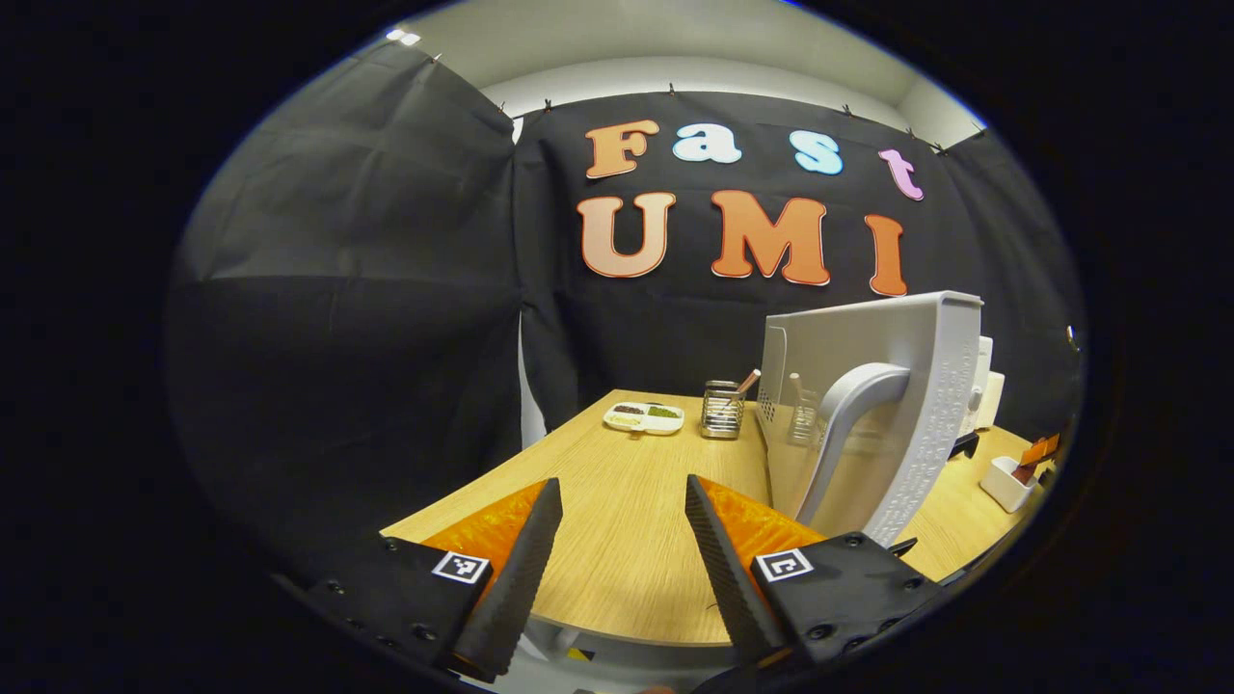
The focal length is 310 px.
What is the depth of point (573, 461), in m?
0.448
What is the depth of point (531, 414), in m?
1.128
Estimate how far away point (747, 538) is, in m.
0.083
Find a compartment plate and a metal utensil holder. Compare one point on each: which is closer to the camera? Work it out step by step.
Compartment plate: pixel (644, 417), depth ≈ 64.9 cm
Metal utensil holder: pixel (723, 410), depth ≈ 57.3 cm
Depths: 57.3 < 64.9
Closer to the camera: metal utensil holder
